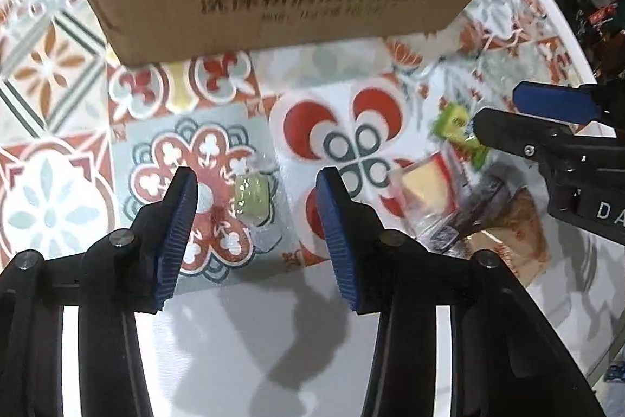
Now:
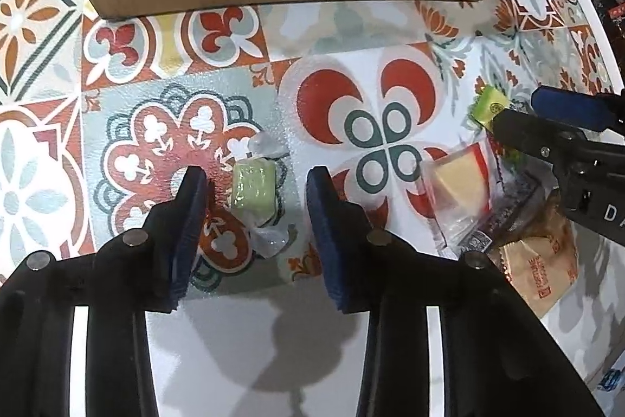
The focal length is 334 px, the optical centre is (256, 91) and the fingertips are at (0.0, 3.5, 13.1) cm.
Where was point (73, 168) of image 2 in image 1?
[105, 187]
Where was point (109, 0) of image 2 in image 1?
[130, 52]
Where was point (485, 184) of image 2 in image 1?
[449, 186]
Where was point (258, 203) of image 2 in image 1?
[256, 208]
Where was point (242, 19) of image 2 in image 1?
[237, 64]
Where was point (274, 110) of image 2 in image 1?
[265, 135]
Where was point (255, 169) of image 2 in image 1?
[252, 181]
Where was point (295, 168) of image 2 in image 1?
[285, 180]
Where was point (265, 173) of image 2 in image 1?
[261, 185]
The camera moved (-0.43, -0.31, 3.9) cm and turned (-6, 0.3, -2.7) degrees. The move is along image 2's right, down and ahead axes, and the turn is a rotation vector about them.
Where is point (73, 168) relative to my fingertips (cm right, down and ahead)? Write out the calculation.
Same point in image 1: (105, 187)
Lens distortion: too large to triangulate
Depth ≈ 13.2 cm
Right of the camera ≈ -8.2 cm
Down from the camera ≈ 3.5 cm
From the fingertips = (right, down, depth) - fingertips = (-8.2, 3.5, 13.2) - (0.0, 3.5, 13.1) = (-8.2, 0.0, 0.1) cm
Between the fingers? no
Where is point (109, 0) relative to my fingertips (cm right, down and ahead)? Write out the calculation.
Same point in image 1: (130, 52)
Lens distortion: too large to triangulate
Depth ≈ 13.5 cm
Right of the camera ≈ -6.5 cm
Down from the camera ≈ -4.1 cm
From the fingertips = (right, down, depth) - fingertips = (-6.5, -4.1, 13.5) - (0.0, 3.5, 13.1) = (-6.5, -7.6, 0.4) cm
Between the fingers? no
